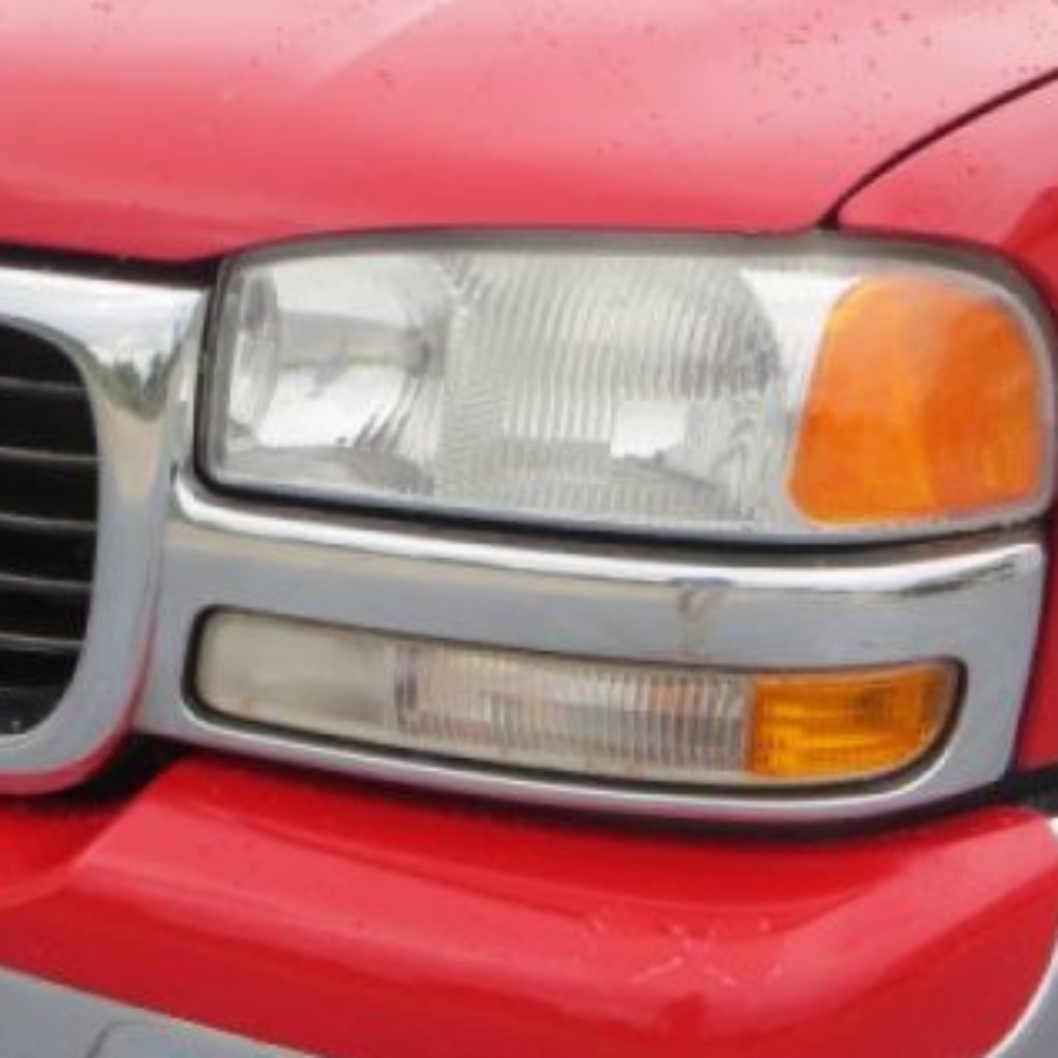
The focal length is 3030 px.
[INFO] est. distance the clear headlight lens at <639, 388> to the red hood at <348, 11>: 1.1 feet
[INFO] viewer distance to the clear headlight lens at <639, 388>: 5.7 feet
